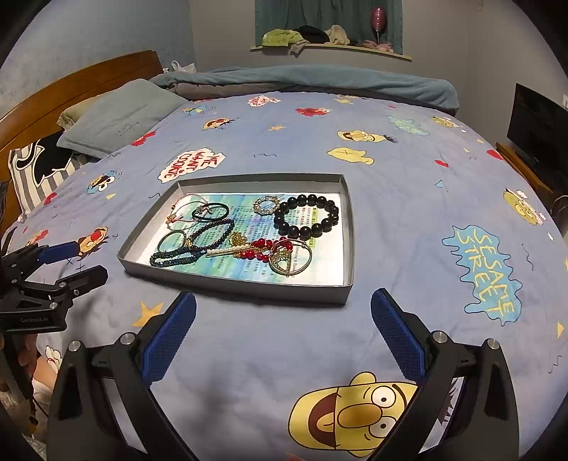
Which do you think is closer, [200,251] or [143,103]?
[200,251]

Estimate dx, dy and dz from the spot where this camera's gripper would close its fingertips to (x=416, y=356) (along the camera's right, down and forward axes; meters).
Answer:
(0.049, 0.009, -0.070)

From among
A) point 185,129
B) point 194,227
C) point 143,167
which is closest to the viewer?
point 194,227

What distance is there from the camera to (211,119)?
724 millimetres

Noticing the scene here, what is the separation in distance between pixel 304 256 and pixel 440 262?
6.84 inches

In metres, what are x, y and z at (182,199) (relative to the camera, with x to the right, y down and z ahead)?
(-0.178, -0.059, 0.364)

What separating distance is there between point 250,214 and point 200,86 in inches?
45.62

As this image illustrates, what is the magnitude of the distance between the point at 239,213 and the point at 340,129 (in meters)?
0.408

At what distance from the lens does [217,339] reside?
186 mm

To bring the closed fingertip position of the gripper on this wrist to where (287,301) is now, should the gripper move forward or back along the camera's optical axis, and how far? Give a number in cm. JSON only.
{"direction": "forward", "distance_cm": 7.8}

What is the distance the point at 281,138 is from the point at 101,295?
0.510 m

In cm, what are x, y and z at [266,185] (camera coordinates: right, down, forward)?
(-2.4, -7.4, 34.1)

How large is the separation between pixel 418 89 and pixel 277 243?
3.739 ft

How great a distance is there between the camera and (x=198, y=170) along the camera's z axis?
43.9 centimetres

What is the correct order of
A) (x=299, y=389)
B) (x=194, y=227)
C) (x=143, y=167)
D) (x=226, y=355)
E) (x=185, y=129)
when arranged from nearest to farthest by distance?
(x=299, y=389), (x=226, y=355), (x=194, y=227), (x=143, y=167), (x=185, y=129)

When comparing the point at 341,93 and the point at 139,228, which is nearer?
the point at 139,228

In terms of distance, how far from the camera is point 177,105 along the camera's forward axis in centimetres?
96.1

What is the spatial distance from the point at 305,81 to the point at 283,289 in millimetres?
1128

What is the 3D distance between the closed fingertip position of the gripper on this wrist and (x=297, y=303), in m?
0.084

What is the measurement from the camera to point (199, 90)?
1.012m

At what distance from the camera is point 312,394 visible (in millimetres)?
147

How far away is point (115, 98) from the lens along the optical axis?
0.718 meters

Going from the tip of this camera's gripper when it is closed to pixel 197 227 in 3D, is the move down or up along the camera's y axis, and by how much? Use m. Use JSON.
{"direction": "up", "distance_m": 0.044}

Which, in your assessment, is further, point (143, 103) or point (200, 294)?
point (143, 103)

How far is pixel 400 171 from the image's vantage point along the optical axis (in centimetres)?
36.7

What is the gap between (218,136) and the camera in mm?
582

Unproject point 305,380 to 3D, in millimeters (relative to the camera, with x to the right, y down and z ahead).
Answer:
(21, 127, 155)
